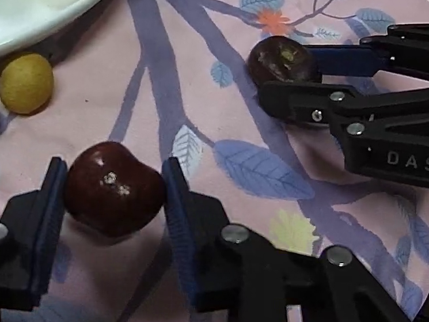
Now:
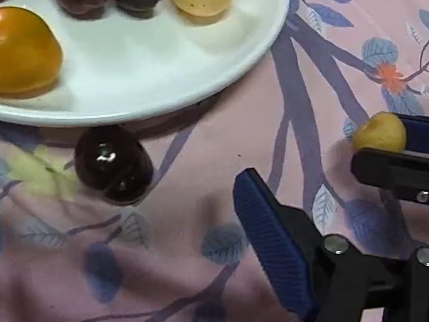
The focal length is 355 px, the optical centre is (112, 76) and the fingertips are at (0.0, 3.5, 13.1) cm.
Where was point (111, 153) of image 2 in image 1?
out of view
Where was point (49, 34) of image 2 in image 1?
out of view
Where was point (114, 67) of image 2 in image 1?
out of view
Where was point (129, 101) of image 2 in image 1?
out of view
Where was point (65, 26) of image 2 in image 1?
out of view
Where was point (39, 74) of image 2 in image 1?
out of view
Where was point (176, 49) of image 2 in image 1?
[28, 10]
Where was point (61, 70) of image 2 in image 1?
out of view
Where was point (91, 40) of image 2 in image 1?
out of view
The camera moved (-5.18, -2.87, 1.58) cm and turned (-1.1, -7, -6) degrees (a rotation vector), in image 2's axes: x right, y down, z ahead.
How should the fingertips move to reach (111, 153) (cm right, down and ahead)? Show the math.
Same point in image 1: out of view, so can't triangulate
Estimated depth ≈ 12.6 cm
Right of the camera = (x − centre x) × depth ÷ focal length = (111 − 112) × 12.6 ÷ 355 = 0.0 cm
Down from the camera = (y − centre y) × depth ÷ focal length = (153 − 76) × 12.6 ÷ 355 = 2.7 cm
Offset = (right, down, depth) − fingertips = (0.0, 2.7, 12.6) − (0.0, 3.5, 13.1) = (0.0, -0.8, -0.5) cm
Would the fingertips close on that exact spot? yes
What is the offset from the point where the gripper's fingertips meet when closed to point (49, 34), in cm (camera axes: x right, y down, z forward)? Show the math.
Same point in image 1: out of view, so can't triangulate
Estimated depth ≈ 14.6 cm
Right of the camera = (x − centre x) × depth ÷ focal length = (49 − 112) × 14.6 ÷ 355 = -2.6 cm
Down from the camera = (y − centre y) × depth ÷ focal length = (34 − 76) × 14.6 ÷ 355 = -1.7 cm
Offset = (right, down, depth) − fingertips = (-2.6, -1.7, 14.6) − (0.0, 3.5, 13.1) = (-2.6, -5.2, 1.5) cm
Would the fingertips close on that exact spot? no
